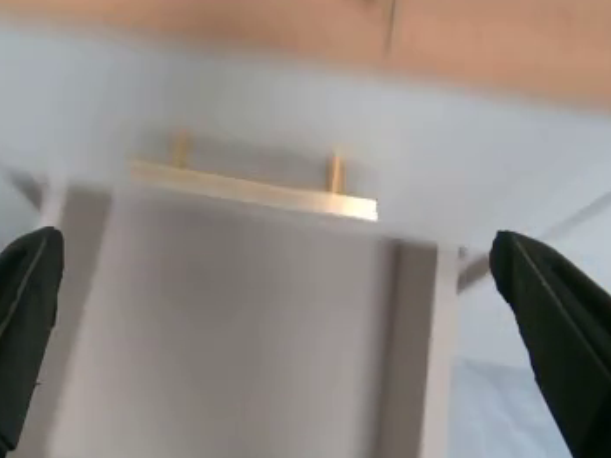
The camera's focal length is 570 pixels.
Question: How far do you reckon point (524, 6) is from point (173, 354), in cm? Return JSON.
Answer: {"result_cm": 45.1}

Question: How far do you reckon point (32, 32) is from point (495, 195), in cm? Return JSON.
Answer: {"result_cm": 28.1}

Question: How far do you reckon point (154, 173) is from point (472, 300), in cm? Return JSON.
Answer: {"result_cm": 42.2}

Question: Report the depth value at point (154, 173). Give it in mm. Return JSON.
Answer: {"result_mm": 352}

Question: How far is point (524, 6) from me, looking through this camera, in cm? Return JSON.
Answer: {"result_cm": 24.8}

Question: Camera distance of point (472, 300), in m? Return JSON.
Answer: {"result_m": 0.649}

